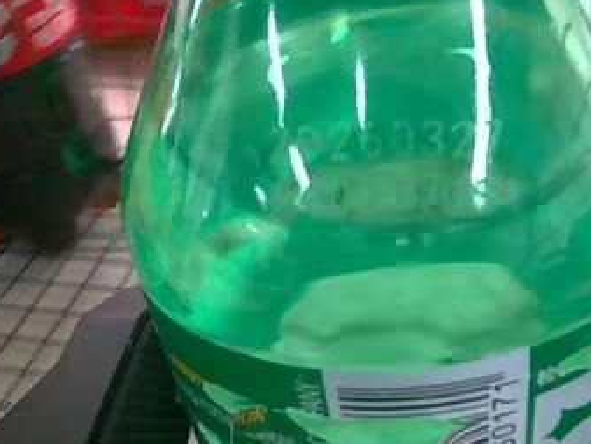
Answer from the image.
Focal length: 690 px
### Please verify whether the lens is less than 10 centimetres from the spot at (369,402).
yes

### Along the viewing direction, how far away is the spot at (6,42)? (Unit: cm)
21.4 centimetres

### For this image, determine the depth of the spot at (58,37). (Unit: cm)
22.9 centimetres

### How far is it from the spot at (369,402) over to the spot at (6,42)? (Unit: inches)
7.6 inches

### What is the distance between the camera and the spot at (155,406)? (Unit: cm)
7.2 centimetres

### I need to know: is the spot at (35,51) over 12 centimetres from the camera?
yes

